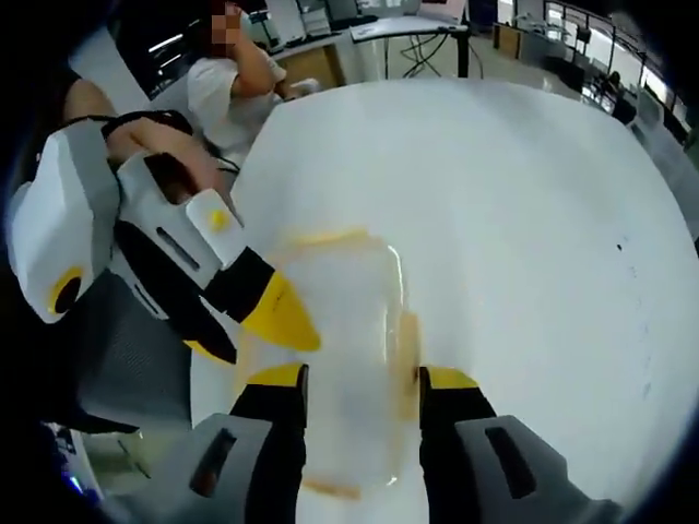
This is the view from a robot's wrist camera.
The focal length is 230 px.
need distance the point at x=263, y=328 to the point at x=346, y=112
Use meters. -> Roughly 0.416m.
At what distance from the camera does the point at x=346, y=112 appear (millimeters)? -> Roughly 367mm.
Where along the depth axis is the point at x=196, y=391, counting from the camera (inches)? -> Roughly 8.0in.
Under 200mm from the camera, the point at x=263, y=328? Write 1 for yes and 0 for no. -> 1
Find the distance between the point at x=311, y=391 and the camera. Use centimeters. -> Roughly 18.4cm.
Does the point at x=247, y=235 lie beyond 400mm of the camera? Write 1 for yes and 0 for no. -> 0
